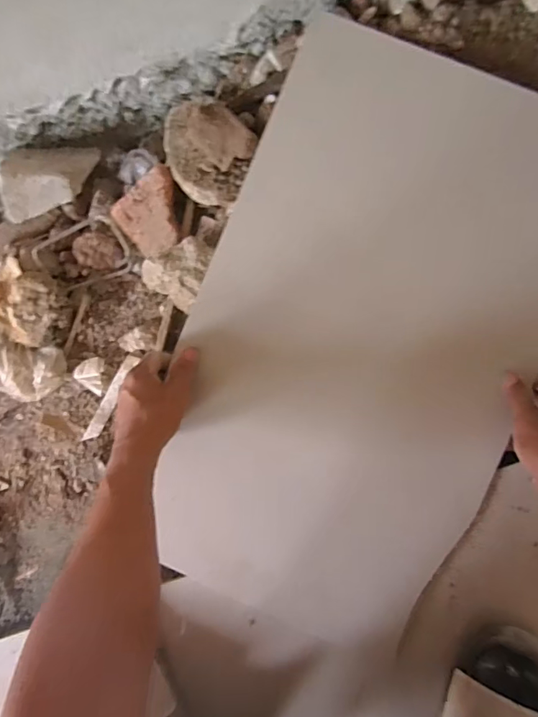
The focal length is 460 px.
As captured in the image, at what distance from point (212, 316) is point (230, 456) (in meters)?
0.155

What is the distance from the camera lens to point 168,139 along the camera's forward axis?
51.9 cm

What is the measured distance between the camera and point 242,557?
0.494 meters

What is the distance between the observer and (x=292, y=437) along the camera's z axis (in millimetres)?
496

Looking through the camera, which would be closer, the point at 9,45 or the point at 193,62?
the point at 9,45

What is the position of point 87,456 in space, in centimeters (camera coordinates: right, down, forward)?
(-21.5, 11.9, 56.2)

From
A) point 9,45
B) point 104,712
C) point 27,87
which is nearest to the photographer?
point 104,712

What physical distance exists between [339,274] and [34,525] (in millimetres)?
472

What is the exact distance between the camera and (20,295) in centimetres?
55.1

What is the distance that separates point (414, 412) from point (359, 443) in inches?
2.62

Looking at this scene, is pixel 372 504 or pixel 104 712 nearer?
pixel 104 712

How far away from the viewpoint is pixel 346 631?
454 mm

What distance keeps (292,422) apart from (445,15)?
0.450 meters

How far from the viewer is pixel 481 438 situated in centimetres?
44.4

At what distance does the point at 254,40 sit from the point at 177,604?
61.0cm

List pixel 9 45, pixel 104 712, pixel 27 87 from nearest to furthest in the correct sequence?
1. pixel 104 712
2. pixel 9 45
3. pixel 27 87

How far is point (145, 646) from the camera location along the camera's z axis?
12.22 inches

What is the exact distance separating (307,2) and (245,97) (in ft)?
0.352

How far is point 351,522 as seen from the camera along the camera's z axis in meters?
0.471

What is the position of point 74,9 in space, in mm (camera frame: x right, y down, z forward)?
(-159, -289, 407)

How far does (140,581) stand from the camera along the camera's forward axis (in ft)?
1.094

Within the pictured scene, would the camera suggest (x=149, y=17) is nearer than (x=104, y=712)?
No

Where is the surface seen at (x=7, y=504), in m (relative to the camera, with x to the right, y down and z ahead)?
(-0.317, 0.181, 0.579)
